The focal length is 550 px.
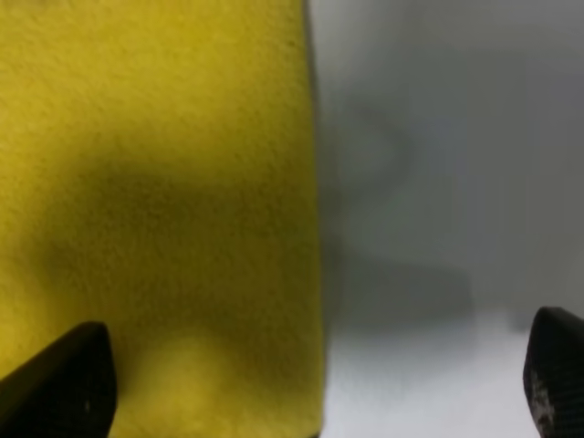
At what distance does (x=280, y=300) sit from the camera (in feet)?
0.431

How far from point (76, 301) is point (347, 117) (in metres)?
0.078

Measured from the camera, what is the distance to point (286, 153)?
128mm

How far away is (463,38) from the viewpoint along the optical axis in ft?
0.429

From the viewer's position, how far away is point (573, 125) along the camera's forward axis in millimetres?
133

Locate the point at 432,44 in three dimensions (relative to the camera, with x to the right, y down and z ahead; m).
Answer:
(0.033, -0.040, 0.131)

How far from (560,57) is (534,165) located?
0.026m

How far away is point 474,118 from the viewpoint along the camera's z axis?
0.133 meters

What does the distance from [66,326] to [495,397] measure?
0.352 feet

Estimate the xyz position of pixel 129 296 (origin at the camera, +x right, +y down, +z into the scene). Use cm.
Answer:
(-3.8, 1.9, 13.1)

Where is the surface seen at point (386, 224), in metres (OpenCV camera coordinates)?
(0.024, 0.002, 0.138)

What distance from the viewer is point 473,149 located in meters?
0.135

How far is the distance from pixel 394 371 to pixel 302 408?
25mm

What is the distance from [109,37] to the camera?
0.417ft

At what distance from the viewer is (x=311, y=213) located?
0.431 feet

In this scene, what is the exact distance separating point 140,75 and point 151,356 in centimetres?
6.6

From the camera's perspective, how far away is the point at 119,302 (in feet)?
0.432

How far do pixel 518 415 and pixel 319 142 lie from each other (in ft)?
0.281
